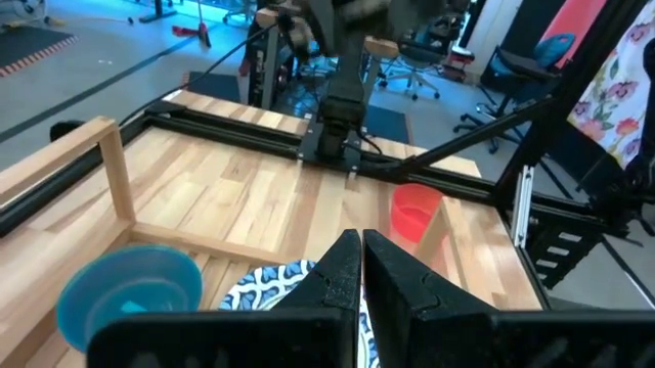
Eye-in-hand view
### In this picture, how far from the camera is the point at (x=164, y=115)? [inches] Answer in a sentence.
Seen from the camera, the point at (x=164, y=115) lies at a depth of 26.9 inches.

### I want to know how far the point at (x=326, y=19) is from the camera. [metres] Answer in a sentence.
The depth of the point at (x=326, y=19) is 0.301 metres.

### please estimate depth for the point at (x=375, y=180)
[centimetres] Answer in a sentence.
The point at (x=375, y=180) sits 68.9 centimetres from the camera.

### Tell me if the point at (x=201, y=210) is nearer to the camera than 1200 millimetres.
yes

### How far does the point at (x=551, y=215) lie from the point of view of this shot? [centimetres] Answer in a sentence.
Seen from the camera, the point at (x=551, y=215) lies at a depth of 69.8 centimetres.

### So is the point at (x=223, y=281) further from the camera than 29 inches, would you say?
no

